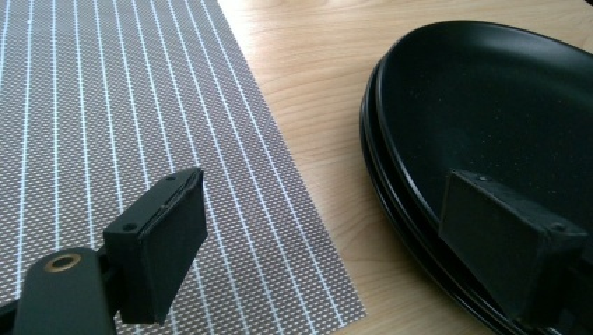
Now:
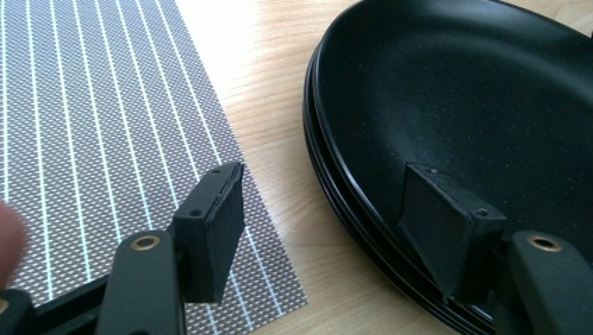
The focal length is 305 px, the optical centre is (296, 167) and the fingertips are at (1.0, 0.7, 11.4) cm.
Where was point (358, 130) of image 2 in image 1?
[415, 153]
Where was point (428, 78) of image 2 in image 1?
[472, 105]
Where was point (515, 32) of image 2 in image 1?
[552, 64]
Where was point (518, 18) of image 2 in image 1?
[556, 51]
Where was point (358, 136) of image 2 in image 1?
[416, 158]
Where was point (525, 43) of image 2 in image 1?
[561, 74]
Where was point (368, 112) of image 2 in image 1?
[422, 136]
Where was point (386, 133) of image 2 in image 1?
[440, 156]
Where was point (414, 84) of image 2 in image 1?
[460, 110]
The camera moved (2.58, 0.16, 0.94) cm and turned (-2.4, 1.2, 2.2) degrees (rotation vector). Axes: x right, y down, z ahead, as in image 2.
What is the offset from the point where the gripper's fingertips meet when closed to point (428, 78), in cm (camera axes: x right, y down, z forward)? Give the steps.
Match in image 1: (472, 105)
Lens distortion: small
Without the rotation = (472, 105) rotated by (2.4, -1.2, -2.2) degrees = (463, 86)
Shift in x = 463 - 428 = 35 px
Pixels from centre = 463 - 296 = 167 px
Depth = (focal length * move right - pixels from centre * move ahead) / shift = (305 * 2.58 - 167 * 0.94) / 35 = (786.9 - 156.98) / 35 = 629.92 / 35 = 18.0 cm
Right of the camera = (x - centre x) * depth / focal length = (428 - 296) * 18.0 / 305 = 7.8 cm
Down from the camera = (y - centre y) * depth / focal length = (78 - 167) * 18.0 / 305 = -5.3 cm
Offset = (right, down, depth) - fingertips = (7.8, -5.3, 18.0) - (1.0, 0.7, 11.4) = (6.8, -6.0, 6.6) cm
Between the fingers? no
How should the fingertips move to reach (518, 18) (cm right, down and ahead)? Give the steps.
Match in image 1: (556, 51)
Lens distortion: small
Without the rotation = (556, 51) rotated by (2.4, -1.2, -2.2) degrees = (545, 28)
Shift in x = 545 - 518 = 27 px
Pixels from centre = 545 - 296 = 249 px
Depth = (focal length * move right - pixels from centre * move ahead) / shift = (305 * 2.58 - 249 * 0.94) / 27 = (786.9 - 234.06) / 27 = 552.84 / 27 = 20.5 cm
Right of the camera ≈ 15.1 cm
Down from the camera ≈ -10.2 cm
Offset = (right, down, depth) - fingertips = (15.1, -10.2, 20.5) - (1.0, 0.7, 11.4) = (14.1, -10.9, 9.1) cm
Between the fingers? no
